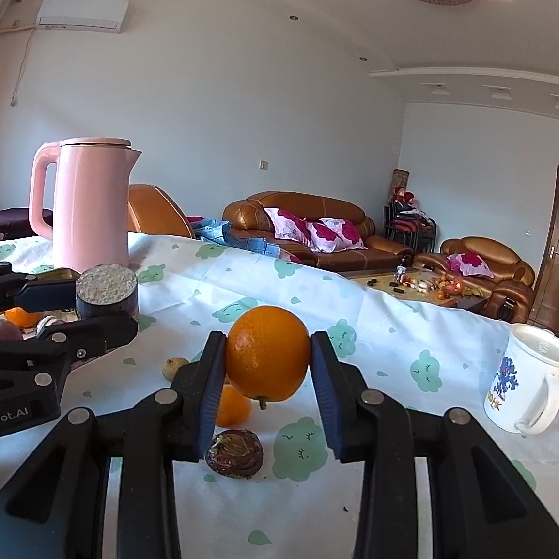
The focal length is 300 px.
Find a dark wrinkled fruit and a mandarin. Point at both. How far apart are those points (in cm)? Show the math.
Dark wrinkled fruit: at (234, 455), depth ≈ 16.0 cm
Mandarin: at (269, 343), depth ≈ 10.7 cm
Offset in the image plane ≈ 9.5 cm
Depth offset = 16.0 − 10.7 = 5.3 cm
Distance = √(offset in the image plane² + depth offset²) = √(9.5² + 5.3²) = 10.9 cm
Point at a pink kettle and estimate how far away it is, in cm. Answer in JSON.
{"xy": [88, 232], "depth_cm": 38.8}
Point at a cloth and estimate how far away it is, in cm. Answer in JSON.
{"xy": [207, 277], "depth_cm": 45.4}
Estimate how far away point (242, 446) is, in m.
0.166
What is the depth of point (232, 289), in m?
0.436
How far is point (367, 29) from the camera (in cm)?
236.4
